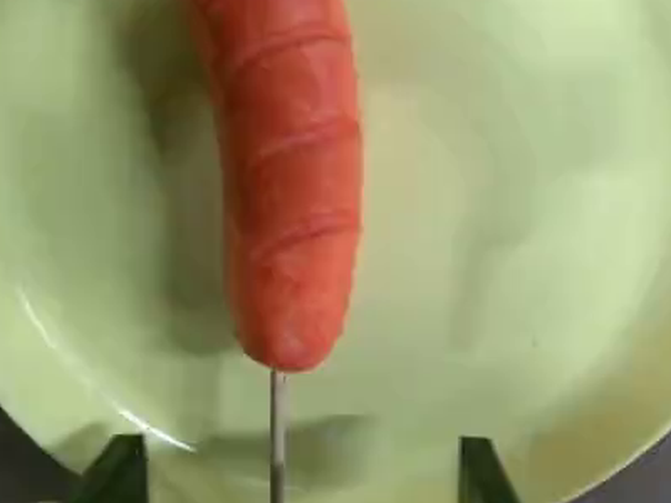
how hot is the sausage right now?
Can't tell its temperature from a photo.
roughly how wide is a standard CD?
A standard CD is about 12 cm across.
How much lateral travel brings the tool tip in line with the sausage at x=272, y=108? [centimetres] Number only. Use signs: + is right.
-0.3
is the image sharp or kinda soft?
It's a bit soft and blurry, with fine detail smeared.
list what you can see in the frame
A scored reddish sausage on a thin metal skewer, a pale green plate, a dark surface at the corners and two dark gripper tips at the bottom edge.
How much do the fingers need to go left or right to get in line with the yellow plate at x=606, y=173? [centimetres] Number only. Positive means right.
+7.0
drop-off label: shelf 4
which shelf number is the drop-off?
Shelf 4
